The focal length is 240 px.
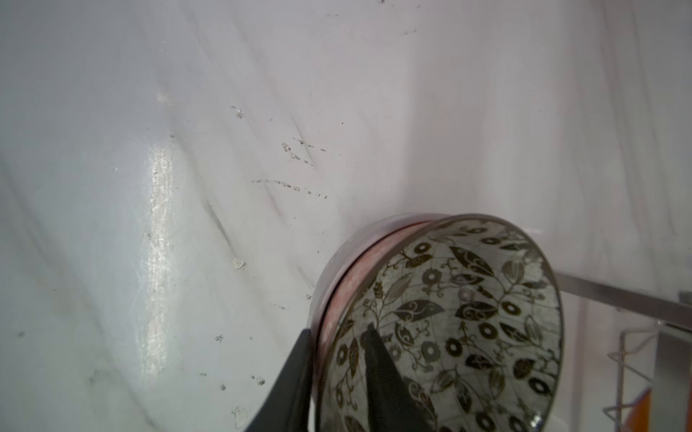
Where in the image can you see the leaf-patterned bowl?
(460,318)

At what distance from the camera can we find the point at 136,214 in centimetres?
14.1

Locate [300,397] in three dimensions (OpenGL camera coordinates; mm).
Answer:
(-10, -50, -66)

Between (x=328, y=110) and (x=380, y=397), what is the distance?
0.15 m

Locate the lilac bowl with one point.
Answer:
(337, 257)

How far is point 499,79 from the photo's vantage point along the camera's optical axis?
18.9cm

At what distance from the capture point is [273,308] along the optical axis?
0.523 ft

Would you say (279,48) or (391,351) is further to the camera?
(279,48)

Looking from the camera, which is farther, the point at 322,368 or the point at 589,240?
the point at 589,240

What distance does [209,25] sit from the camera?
0.14 meters

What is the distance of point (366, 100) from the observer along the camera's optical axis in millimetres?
167

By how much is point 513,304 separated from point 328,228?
0.348 feet

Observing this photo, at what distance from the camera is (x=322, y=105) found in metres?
0.16

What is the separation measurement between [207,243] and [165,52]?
108mm

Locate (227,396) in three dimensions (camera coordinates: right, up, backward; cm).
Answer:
(-7.0, -11.6, -15.6)

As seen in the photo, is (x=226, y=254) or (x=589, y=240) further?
(x=589, y=240)

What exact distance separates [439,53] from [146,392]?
0.935 feet

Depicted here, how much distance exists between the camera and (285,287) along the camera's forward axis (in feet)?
0.53

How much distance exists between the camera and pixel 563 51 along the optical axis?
0.20m
